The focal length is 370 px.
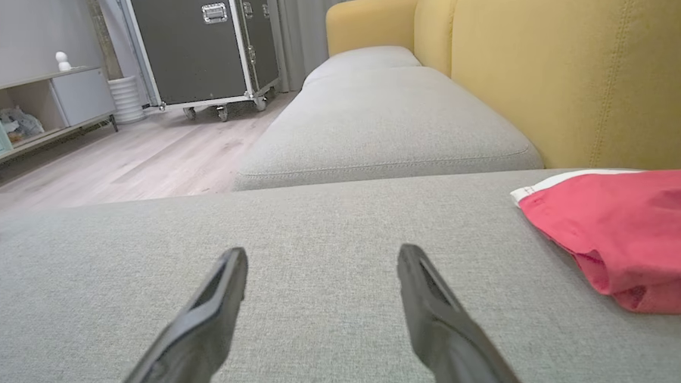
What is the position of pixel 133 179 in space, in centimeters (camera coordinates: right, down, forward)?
(-103.5, -6.4, 181.9)

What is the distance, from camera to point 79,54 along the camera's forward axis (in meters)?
3.017

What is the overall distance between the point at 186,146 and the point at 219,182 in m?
0.759

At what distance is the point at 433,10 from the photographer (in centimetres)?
191.1

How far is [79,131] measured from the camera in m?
3.001

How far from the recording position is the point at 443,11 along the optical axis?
1.649 m

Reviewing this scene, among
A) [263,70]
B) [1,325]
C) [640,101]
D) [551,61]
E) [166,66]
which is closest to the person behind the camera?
[1,325]

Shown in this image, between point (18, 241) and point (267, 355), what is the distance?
38.1 cm

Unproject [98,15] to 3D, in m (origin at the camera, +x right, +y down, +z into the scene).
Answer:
(-1.946, -1.420, 2.995)

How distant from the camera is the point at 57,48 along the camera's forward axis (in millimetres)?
2802

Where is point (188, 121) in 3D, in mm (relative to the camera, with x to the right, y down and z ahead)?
(-1198, -551, 2946)

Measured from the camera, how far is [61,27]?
2866 millimetres

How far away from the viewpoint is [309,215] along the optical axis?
15.08 inches

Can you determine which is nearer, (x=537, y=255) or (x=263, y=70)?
(x=537, y=255)

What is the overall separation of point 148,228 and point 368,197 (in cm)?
24.3

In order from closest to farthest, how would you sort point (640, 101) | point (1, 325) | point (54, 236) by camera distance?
point (1, 325) < point (54, 236) < point (640, 101)

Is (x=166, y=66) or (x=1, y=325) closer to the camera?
(x=1, y=325)

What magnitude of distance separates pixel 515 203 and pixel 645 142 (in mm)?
336

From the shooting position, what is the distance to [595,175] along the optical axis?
32.4 cm

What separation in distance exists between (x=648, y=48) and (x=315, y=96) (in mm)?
834

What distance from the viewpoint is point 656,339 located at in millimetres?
209

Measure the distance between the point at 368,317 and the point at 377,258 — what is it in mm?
65
